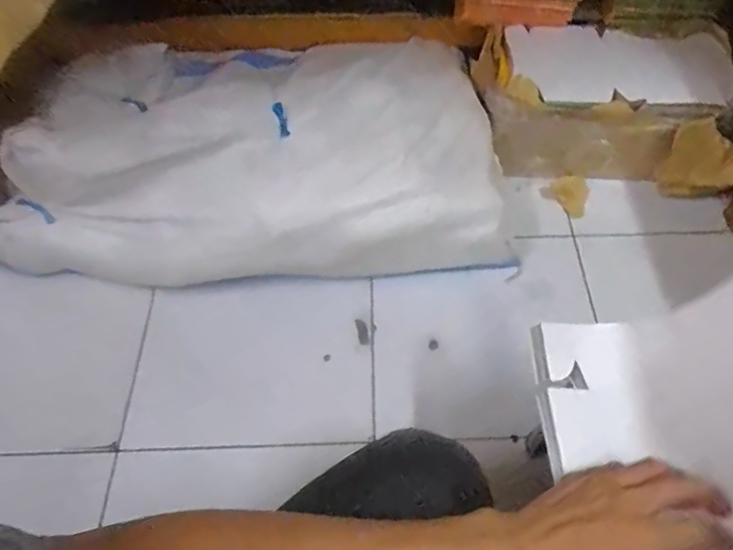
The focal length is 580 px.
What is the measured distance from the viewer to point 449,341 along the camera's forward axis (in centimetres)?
77.5

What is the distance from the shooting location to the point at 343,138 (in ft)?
2.47

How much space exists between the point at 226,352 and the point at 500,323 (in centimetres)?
36.9

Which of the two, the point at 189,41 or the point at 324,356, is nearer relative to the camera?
the point at 324,356

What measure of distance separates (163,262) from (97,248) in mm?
96

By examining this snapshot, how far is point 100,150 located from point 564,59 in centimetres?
72.0

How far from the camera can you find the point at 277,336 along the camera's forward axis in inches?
30.56

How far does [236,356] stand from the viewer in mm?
770

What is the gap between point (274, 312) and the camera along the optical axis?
0.78 metres

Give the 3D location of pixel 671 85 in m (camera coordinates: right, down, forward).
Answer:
(0.526, -0.328, 0.981)

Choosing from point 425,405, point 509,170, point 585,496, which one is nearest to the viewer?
point 585,496

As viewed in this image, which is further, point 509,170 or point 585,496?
point 509,170

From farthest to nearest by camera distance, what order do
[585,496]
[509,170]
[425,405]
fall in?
1. [509,170]
2. [425,405]
3. [585,496]

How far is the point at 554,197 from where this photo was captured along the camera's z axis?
34.86 inches

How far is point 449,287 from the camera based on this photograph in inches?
31.71

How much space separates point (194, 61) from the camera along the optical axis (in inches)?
35.33

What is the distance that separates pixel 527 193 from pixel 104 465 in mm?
686

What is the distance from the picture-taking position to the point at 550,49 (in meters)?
0.93

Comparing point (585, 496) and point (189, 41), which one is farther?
point (189, 41)

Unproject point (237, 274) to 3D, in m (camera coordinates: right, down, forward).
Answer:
(-0.170, -0.001, 0.775)

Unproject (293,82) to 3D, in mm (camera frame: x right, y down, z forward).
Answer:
(-101, -269, 816)

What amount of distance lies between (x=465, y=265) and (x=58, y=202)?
0.54m

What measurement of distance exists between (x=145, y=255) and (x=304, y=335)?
0.23 metres
